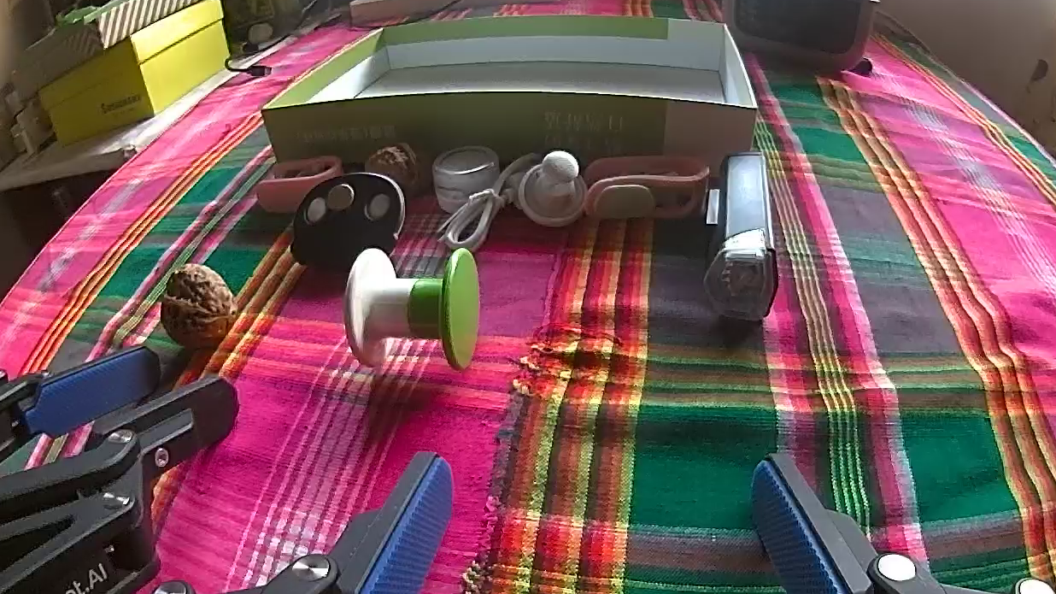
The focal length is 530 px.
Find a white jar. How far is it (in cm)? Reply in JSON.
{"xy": [465, 174], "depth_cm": 19.1}
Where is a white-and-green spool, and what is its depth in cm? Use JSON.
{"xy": [413, 307], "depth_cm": 13.3}
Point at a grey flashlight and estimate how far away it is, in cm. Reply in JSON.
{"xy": [740, 238], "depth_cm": 15.0}
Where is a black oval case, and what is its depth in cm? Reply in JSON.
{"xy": [349, 217], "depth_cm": 17.4}
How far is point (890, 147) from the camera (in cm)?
25.6
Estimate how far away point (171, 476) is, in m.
0.116
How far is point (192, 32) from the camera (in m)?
0.378
